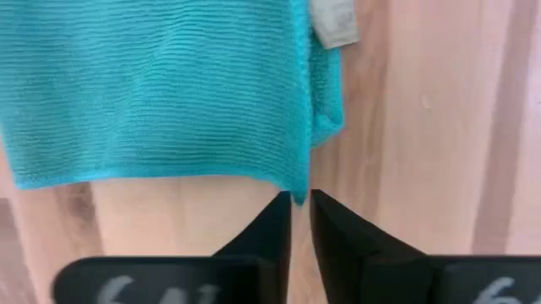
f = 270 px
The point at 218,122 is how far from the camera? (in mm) 118mm
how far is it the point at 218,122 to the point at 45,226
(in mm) 113mm
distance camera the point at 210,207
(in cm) 13.4cm
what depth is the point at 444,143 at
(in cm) 11.9cm
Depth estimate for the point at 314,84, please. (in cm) 11.2cm
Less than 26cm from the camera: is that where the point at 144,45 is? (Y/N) Y
